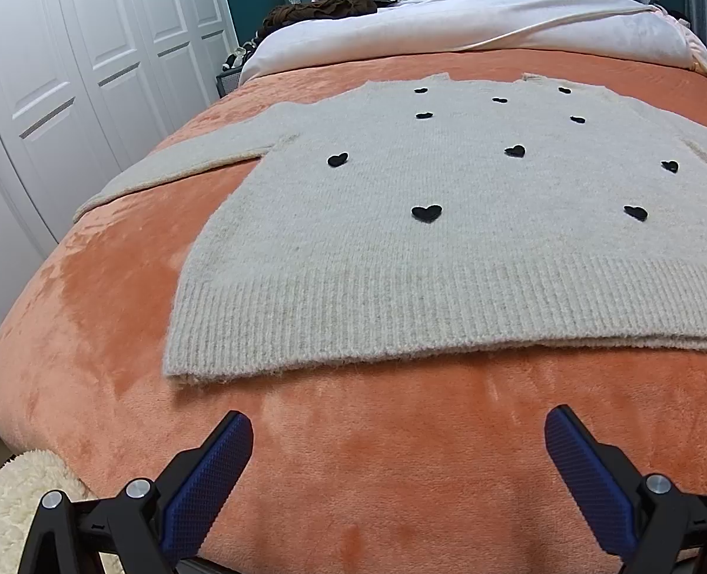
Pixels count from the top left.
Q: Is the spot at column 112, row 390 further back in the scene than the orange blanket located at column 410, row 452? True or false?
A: True.
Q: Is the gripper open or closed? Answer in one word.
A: Open
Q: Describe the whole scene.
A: A cream knit sweater with small black hearts is spread out on a bed covered with an orange plush blanket. White bedding lies at the far end of the bed, and white paneled doors stand to the left. Two gripper fingers with blue pads reach in from the bottom of the view.
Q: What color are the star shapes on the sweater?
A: The shapes on the sweater are hearts, not stars, and they are black.
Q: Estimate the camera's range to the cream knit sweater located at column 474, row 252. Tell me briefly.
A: Maybe 19.6 centimeters.
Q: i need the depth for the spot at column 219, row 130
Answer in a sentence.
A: I'd say 51.3 centimeters.
